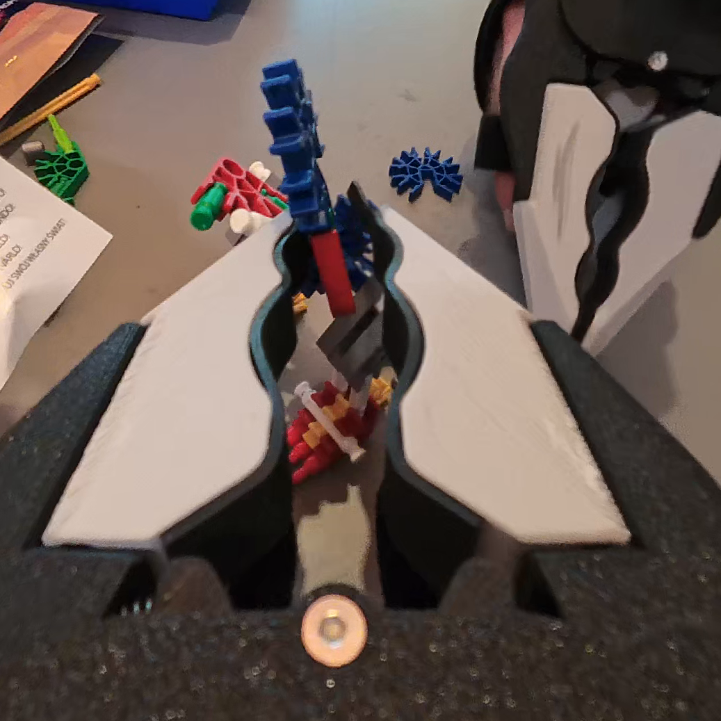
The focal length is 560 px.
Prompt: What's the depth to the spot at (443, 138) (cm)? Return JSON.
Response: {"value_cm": 30.2}

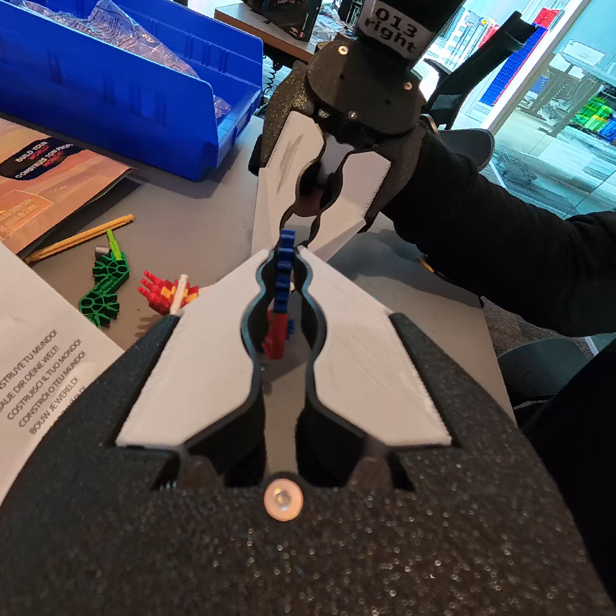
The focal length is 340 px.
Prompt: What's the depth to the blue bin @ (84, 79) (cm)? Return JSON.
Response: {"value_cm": 26.7}

